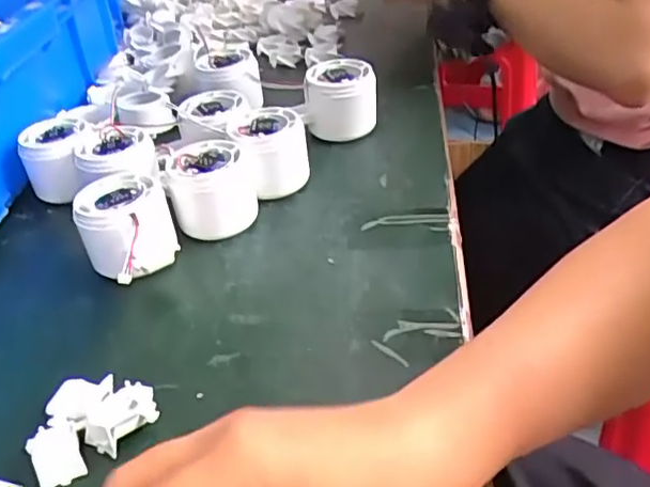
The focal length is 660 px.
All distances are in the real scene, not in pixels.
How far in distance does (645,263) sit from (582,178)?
458mm

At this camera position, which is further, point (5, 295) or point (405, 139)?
point (405, 139)

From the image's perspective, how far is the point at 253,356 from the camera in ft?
1.176

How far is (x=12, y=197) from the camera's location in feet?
1.629

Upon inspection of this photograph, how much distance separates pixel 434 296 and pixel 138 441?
180mm

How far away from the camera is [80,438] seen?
1.038ft

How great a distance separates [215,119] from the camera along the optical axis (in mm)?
497

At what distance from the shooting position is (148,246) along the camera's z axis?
39.4 cm

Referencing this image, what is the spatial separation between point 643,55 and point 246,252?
349 millimetres

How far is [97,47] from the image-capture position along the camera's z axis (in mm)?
656

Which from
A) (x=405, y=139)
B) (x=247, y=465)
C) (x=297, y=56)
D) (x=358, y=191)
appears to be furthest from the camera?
(x=297, y=56)

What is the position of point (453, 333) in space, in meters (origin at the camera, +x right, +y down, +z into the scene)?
(0.069, 0.049, 0.357)

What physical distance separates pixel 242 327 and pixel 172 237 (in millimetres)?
74

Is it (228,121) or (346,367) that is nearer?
(346,367)

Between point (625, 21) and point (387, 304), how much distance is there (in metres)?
0.324

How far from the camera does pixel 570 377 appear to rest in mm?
280

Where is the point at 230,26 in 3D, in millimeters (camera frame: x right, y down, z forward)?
(-110, -252, 757)

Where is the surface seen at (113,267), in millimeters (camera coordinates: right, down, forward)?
(-136, 16, 417)

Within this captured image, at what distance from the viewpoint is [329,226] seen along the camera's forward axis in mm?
446

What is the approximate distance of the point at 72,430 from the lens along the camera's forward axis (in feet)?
1.045

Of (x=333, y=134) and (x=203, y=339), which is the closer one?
(x=203, y=339)

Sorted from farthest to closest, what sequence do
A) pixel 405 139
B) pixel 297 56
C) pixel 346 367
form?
pixel 297 56 → pixel 405 139 → pixel 346 367

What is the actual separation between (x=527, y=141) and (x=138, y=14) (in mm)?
516
